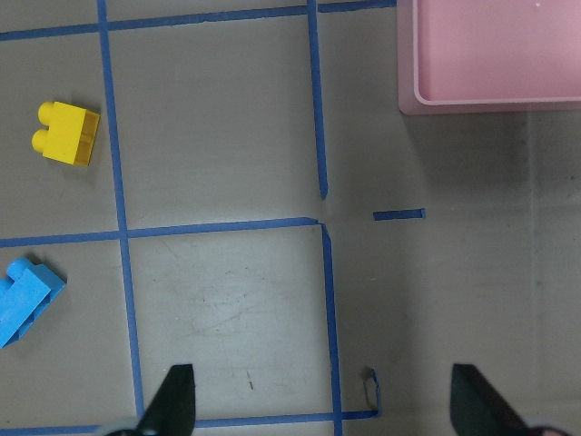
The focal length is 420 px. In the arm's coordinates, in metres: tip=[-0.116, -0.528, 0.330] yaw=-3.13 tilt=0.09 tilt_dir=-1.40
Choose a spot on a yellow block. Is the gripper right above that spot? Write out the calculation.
Yellow block: pixel (67, 141)
Where the gripper would land: (310, 261)
Gap right in the image ≈ -0.263 m
Gap up in the image ≈ 0.142 m
Image right, in the arm's axes = (cos(yaw), sin(yaw)) = (cos(-3.13), sin(-3.13)) = (-1.000, -0.012)
Image up, in the arm's axes = (-sin(yaw), cos(yaw)) = (0.012, -1.000)
Move = gap right * image right + gap up * image up = -0.263 * (-1.000, -0.012) + 0.142 * (0.012, -1.000) = (0.265, -0.139) m
Goal = tip + move = (-0.116, -0.528) + (0.265, -0.139) = (0.149, -0.667) m
Distance to move = sqrt(0.265^2 + (-0.139)^2) = 0.299 m
Lined up (within 0.02 m)? 0.299 >= 0.02, so no
